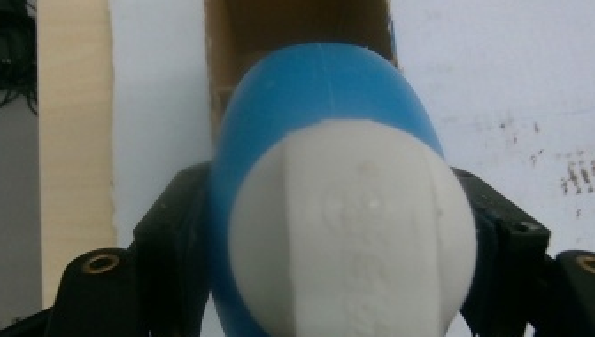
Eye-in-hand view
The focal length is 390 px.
1. how much farther is the spot at (x=15, y=309) compared to the spot at (x=502, y=332)
[mm] Tell me briefly.
Depth difference is 911 millimeters.
2. Can you tell how far the spot at (x=479, y=167) is from the camera, in mm? Tell me briefly.
Its depth is about 362 millimeters.
3. Which is the closer of the two, the spot at (x=176, y=320) or the spot at (x=551, y=13)? Tell me briefly.
Looks like the spot at (x=176, y=320).
4. What's the range from the camera to the spot at (x=188, y=39), in mm? Tell me briefly.
Somewhere near 384 millimeters.
5. The spot at (x=592, y=137) — depth, in mm? Tell me briefly.
Estimated at 368 millimeters.
6. The spot at (x=176, y=320) is how far from the spot at (x=479, y=167), in mm? Tell me briefly.
I get 347 millimeters.
